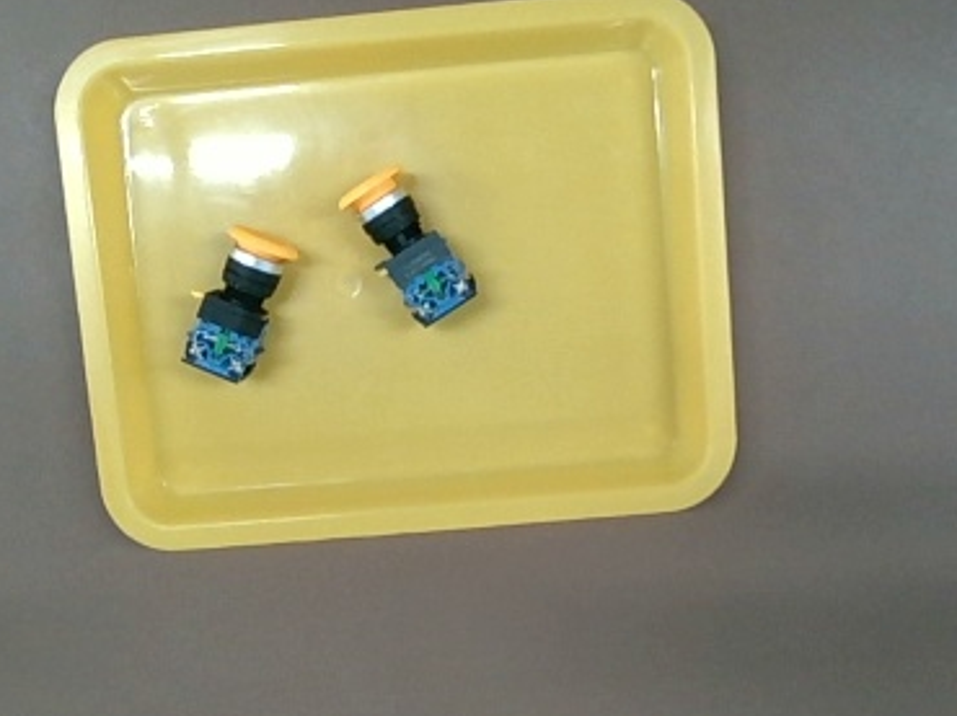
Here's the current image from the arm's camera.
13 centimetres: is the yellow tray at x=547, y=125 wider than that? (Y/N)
Y.
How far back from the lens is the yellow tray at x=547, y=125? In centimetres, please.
53.0 centimetres.
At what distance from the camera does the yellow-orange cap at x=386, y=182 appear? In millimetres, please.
506 millimetres.
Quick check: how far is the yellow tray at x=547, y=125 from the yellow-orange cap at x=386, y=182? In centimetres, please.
9.4 centimetres.
